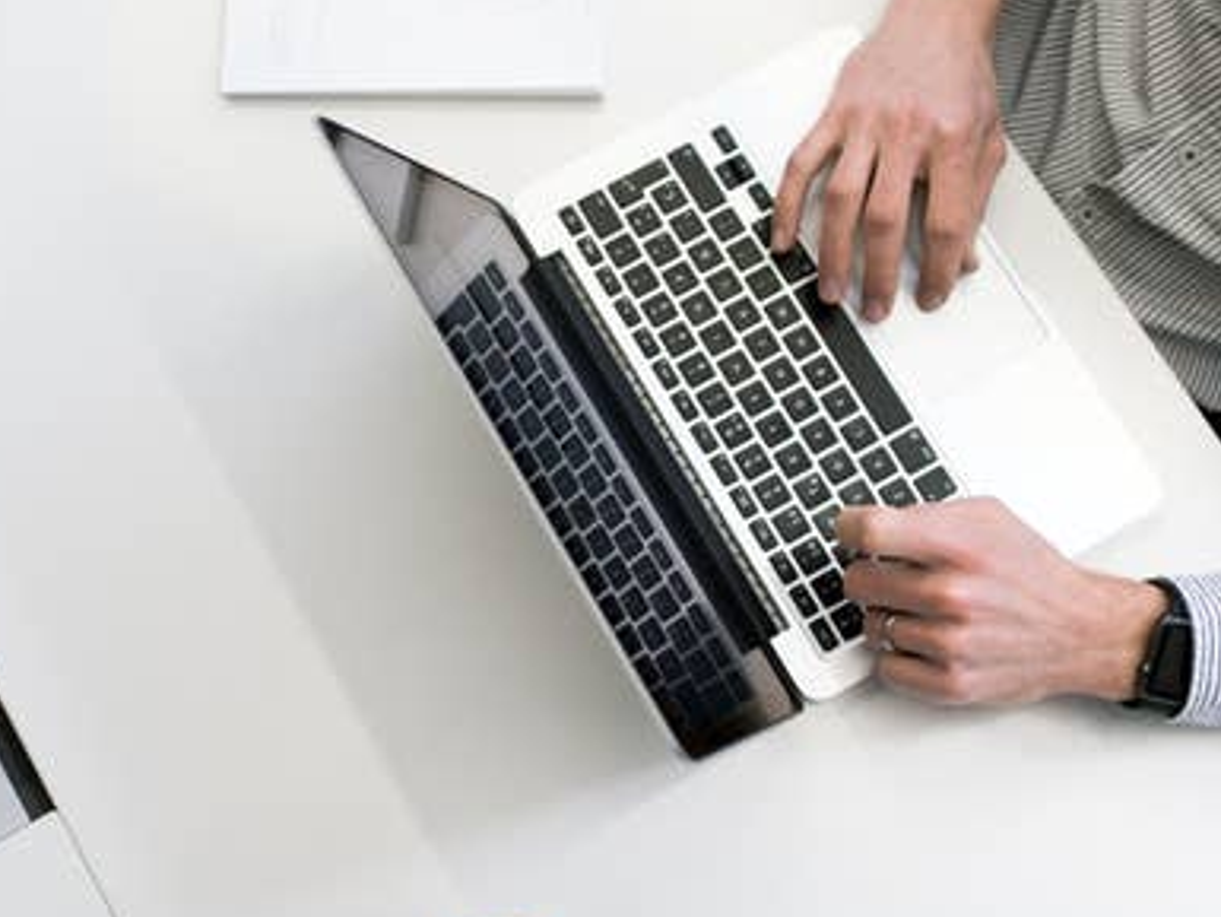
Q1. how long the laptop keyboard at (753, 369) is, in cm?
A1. 26.5 centimetres

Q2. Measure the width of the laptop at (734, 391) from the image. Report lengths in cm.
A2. 32.8 centimetres

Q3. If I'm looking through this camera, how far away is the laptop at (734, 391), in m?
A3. 1.100 metres

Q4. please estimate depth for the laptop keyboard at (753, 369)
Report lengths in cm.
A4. 110.5 centimetres

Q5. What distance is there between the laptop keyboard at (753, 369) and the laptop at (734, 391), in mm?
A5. 16 millimetres

